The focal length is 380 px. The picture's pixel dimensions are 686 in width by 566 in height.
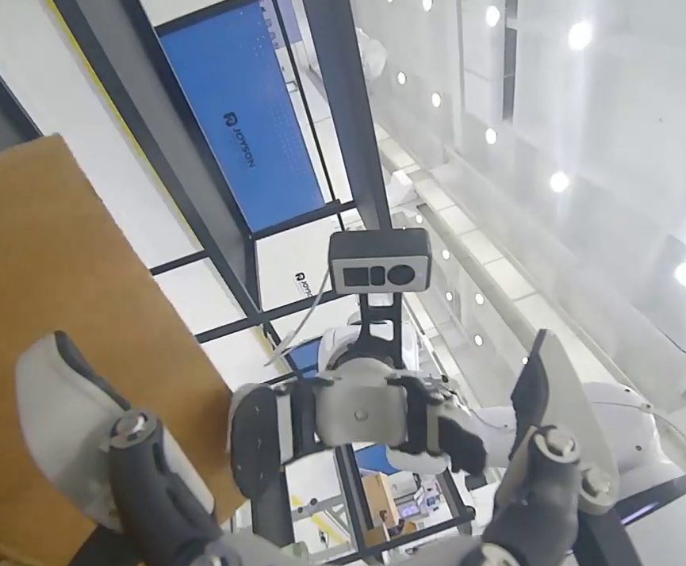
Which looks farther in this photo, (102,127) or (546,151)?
(546,151)

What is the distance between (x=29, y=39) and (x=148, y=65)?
6.073ft

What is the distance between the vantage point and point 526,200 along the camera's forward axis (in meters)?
5.63

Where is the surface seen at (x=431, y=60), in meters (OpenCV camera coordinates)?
(1.306, -3.295, 5.822)

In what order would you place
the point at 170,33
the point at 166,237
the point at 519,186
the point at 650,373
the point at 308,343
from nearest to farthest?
the point at 170,33 → the point at 166,237 → the point at 308,343 → the point at 650,373 → the point at 519,186

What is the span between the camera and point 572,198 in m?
5.04

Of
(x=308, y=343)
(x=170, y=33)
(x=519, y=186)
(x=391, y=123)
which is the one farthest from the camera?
(x=391, y=123)

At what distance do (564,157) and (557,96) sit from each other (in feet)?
2.43

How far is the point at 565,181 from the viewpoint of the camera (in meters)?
4.96

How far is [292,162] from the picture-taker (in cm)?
288.0

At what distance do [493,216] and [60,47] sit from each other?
5.57 m

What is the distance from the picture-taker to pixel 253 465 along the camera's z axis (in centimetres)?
19.1

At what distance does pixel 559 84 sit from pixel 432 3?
2123mm

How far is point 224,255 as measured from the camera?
29.49 inches

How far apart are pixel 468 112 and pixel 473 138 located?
14.42 inches

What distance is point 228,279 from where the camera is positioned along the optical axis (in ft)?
2.55

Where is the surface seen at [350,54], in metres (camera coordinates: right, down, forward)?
(0.012, -0.351, 0.609)

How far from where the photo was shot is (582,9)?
4.03 meters

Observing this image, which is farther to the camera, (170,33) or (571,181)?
(571,181)

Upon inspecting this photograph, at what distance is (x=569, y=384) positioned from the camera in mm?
91

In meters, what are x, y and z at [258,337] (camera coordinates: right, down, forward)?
(-0.777, 0.498, 3.467)

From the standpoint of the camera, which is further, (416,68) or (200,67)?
(416,68)

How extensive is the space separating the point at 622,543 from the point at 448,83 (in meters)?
6.58
